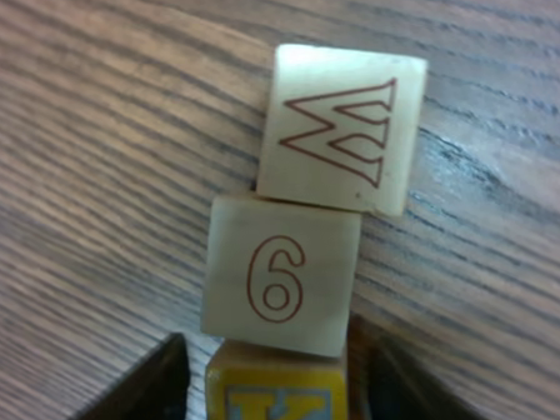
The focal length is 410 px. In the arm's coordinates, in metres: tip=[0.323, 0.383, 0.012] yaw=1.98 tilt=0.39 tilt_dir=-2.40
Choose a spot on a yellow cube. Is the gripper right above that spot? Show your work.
Yellow cube: at (275, 389)
Going straight down, the gripper lands at: (275, 355)
Gap right in the image ≈ 0.002 m
Gap up in the image ≈ 0.000 m
Image right, in the arm's axes = (cos(yaw), sin(yaw)) = (cos(1.98), sin(1.98)) = (-0.398, 0.917)
Image up, in the arm's axes = (-sin(yaw), cos(yaw)) = (-0.917, -0.398)
Move = gap right * image right + gap up * image up = 0.002 * (-0.398, 0.917) + 0.000 * (-0.917, -0.398) = (-0.001, 0.002) m
Goal = tip + move = (0.323, 0.383) + (-0.001, 0.002) = (0.322, 0.385) m
Length of the move = sqrt((-0.001)^2 + 0.002^2) = 0.002 m
Lined up (within 0.02 m)? 0.002 < 0.02, so yes
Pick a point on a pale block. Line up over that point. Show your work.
Pale block: at (345, 103)
Going straight down, the gripper lands at: (275, 355)
Gap right in the image ≈ 0.015 m
Gap up in the image ≈ 0.055 m
Image right, in the arm's axes = (cos(yaw), sin(yaw)) = (cos(1.98), sin(1.98)) = (-0.398, 0.917)
Image up, in the arm's axes = (-sin(yaw), cos(yaw)) = (-0.917, -0.398)
Move = gap right * image right + gap up * image up = 0.015 * (-0.398, 0.917) + 0.055 * (-0.917, -0.398) = (-0.056, -0.008) m
Goal = tip + move = (0.323, 0.383) + (-0.056, -0.008) = (0.267, 0.375) m
Length of the move = sqrt((-0.056)^2 + (-0.008)^2) = 0.057 m
Already lined up (within 0.02 m)? 0.057 >= 0.02, so no
